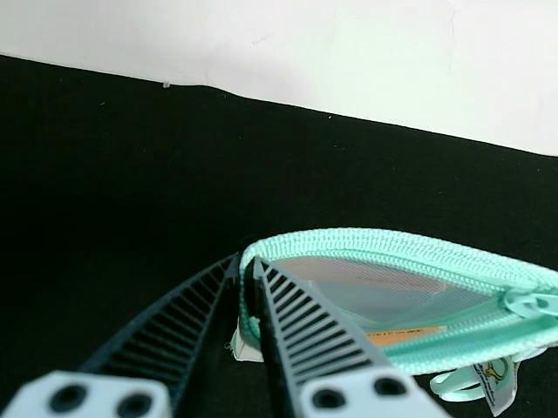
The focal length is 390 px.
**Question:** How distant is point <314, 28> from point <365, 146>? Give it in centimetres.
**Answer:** The estimated distance from point <314, 28> to point <365, 146> is 9.6 centimeters.

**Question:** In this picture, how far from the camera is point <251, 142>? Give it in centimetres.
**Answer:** Seen from the camera, point <251, 142> lies at a depth of 28.2 centimeters.

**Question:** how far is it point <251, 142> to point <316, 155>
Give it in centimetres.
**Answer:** Point <251, 142> and point <316, 155> are 4.8 centimeters apart.

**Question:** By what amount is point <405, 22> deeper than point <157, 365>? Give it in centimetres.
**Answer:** Relative to point <157, 365>, point <405, 22> is further back by 21.6 centimeters.

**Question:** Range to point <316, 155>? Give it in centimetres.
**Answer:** The camera sees point <316, 155> at a depth of 28.8 centimeters.

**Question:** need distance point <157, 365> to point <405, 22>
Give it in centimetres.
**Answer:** Taking depth into account, point <157, 365> and point <405, 22> are 30.6 centimeters apart.

